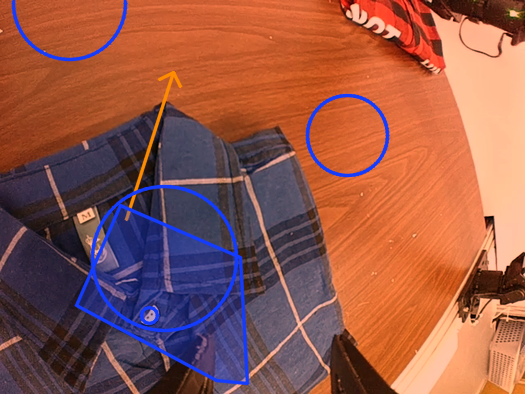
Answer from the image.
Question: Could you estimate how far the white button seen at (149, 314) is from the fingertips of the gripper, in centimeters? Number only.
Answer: 8.0

